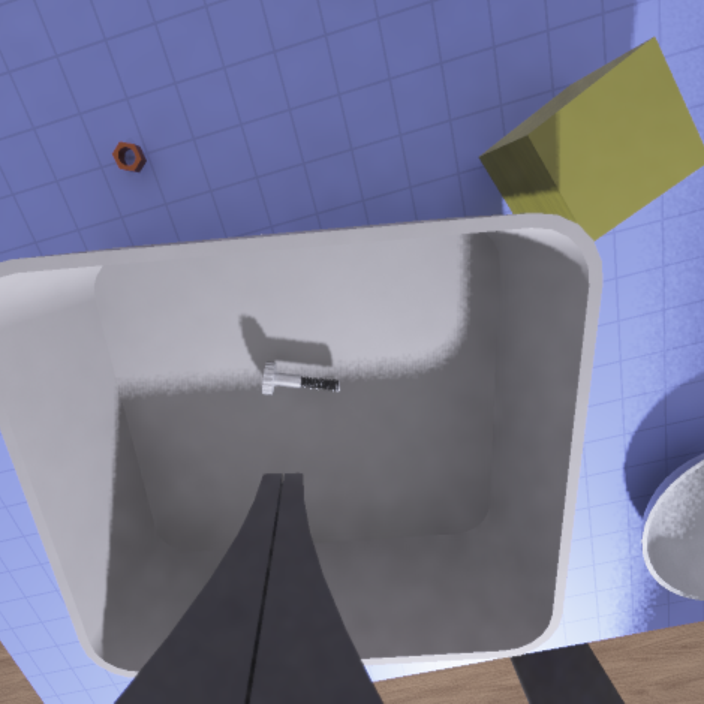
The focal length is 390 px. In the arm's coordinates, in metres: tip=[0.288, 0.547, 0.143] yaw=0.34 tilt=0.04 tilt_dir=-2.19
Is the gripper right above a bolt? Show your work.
Bolt: pixel (294, 381)
Spot straight below the gripper: (306, 350)
Gap right in the picture ≈ -0.007 m
Gap up in the picture ≈ -0.014 m
Picture right, in the arm's axes = (cos(yaw), sin(yaw)) = (cos(0.34), sin(0.34)) = (0.943, 0.333)
Picture up, in the arm's axes = (-sin(yaw), cos(yaw)) = (-0.333, 0.943)
Move = gap right × picture right + gap up × picture up = -0.007 × (0.943, 0.333) + (-0.014) × (-0.333, 0.943) = (-0.002, -0.016) m
New position = tip + move = (0.288, 0.547) + (-0.002, -0.016) = (0.286, 0.531) m
Distance to move = √((-0.002)² + (-0.016)²) = 0.016 m
Lined up (within 0.02 m)? 0.016 < 0.02, so yes
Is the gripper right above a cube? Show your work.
Cube: pixel (601, 146)
Spot straight below the gripper: (306, 350)
Gap right in the picture ≈ 0.120 m
Gap up in the picture ≈ 0.102 m
Picture right, in the arm's axes = (cos(yaw), sin(yaw)) = (cos(0.34), sin(0.34)) = (0.943, 0.333)
Picture up, in the arm's axes = (-sin(yaw), cos(yaw)) = (-0.333, 0.943)
Move = gap right × picture right + gap up × picture up = 0.120 × (0.943, 0.333) + 0.102 × (-0.333, 0.943) = (0.079, 0.136) m
New position = tip + move = (0.288, 0.547) + (0.079, 0.136) = (0.367, 0.683) m
Distance to move = √(0.079² + 0.136²) = 0.157 m
Lined up (within 0.02 m)? 0.157 ≥ 0.02, so no
